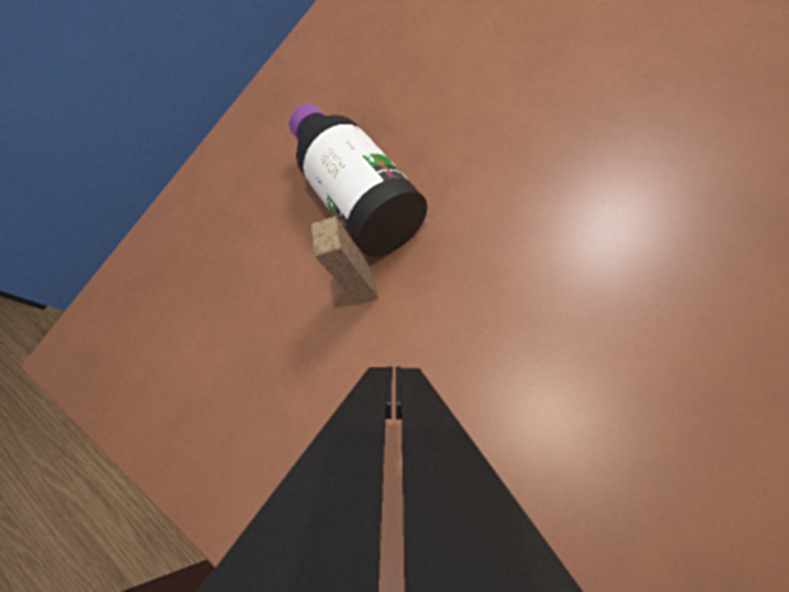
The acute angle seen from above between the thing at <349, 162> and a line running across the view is 56 degrees.
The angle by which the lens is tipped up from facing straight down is 25 degrees.
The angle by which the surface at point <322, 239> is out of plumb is 90 degrees.
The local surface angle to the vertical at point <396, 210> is 0 degrees.
